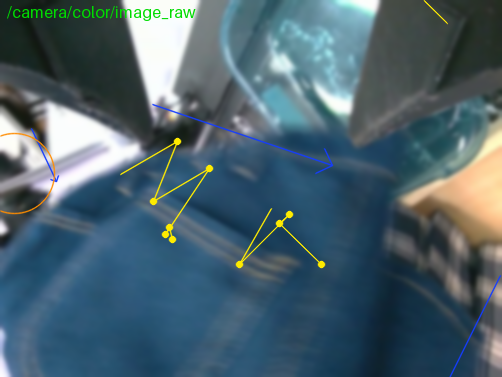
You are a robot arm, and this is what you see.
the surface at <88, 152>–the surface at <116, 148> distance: 3.1 in
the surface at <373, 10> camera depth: 17.7 in
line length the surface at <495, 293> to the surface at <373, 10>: 15.3 in
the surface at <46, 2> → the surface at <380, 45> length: 3.9 in
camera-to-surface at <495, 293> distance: 16.2 in
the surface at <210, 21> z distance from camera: 23.6 in
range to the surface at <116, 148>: 40.0 in
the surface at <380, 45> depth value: 4.5 in
